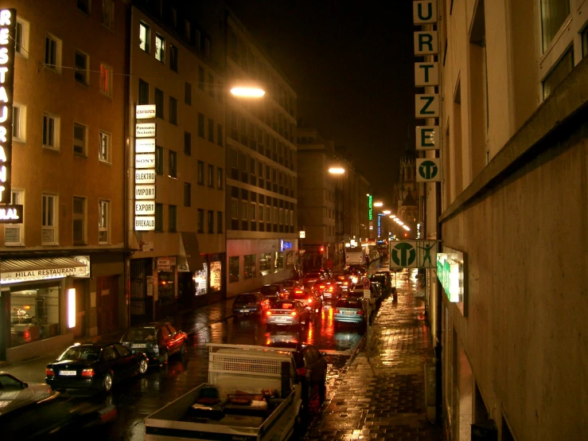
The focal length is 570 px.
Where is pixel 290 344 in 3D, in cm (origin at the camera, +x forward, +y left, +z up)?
(1622, 11, -354)

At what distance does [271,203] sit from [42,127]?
3503cm

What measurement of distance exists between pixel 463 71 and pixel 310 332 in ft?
72.2

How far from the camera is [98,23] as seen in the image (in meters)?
26.1

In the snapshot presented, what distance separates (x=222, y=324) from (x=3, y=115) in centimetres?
1675

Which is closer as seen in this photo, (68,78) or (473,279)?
(473,279)

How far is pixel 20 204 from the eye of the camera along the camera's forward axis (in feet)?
67.6

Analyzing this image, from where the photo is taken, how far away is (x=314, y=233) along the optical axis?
79.1 meters

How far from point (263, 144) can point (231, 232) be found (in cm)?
1272

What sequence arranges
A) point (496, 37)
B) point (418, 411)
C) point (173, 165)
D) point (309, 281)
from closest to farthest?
1. point (496, 37)
2. point (418, 411)
3. point (173, 165)
4. point (309, 281)

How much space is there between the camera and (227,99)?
43.4 meters

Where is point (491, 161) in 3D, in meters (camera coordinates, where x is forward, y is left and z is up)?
(4.74, -1.65, 0.50)

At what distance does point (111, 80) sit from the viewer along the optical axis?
1069 inches

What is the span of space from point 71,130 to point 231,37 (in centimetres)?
2446

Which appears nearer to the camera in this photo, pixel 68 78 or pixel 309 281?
pixel 68 78

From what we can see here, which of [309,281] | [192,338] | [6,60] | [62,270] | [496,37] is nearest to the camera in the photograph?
[496,37]

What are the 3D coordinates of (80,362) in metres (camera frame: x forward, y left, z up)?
(15.50, 5.83, -3.88)

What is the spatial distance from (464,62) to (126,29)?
24535 mm

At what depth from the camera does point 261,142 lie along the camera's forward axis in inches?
2082

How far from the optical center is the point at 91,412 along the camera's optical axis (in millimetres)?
10539

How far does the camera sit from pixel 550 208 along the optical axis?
2953 millimetres

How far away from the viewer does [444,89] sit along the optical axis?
13867mm

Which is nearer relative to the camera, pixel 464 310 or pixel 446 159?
pixel 464 310
